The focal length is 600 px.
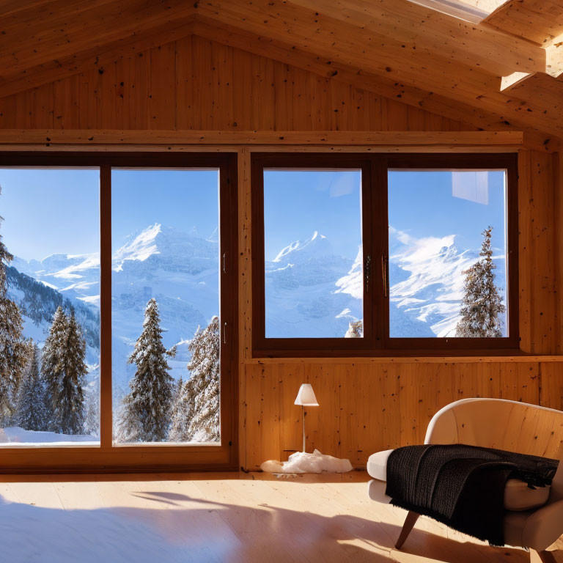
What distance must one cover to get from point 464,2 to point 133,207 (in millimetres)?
2462

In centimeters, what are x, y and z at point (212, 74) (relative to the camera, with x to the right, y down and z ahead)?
(-48, -145, 418)

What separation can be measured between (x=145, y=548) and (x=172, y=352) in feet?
5.31

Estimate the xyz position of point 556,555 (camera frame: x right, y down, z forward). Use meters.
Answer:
(1.24, 1.24, 2.69)

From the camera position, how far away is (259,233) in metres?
4.21

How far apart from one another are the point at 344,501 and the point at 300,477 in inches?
21.5

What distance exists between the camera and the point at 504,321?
4270 mm

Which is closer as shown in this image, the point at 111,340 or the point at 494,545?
the point at 494,545

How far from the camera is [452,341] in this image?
4234 millimetres

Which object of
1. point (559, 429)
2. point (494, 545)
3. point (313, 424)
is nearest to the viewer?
point (494, 545)

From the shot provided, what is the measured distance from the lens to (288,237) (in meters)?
4.24

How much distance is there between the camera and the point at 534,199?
4.25 m

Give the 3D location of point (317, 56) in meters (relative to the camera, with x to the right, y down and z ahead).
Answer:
(0.24, -1.54, 4.09)

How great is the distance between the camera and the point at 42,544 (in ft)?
9.14

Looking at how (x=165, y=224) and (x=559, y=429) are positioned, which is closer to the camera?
(x=559, y=429)

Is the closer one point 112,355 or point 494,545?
point 494,545

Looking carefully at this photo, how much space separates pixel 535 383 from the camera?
416 centimetres

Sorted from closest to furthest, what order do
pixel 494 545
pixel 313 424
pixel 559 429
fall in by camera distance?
pixel 494 545 < pixel 559 429 < pixel 313 424

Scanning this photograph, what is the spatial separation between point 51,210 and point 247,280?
58.1 inches

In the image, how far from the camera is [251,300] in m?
4.16

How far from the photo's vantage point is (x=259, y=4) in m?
3.69

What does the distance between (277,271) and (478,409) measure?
172 centimetres

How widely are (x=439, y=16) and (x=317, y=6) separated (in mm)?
688
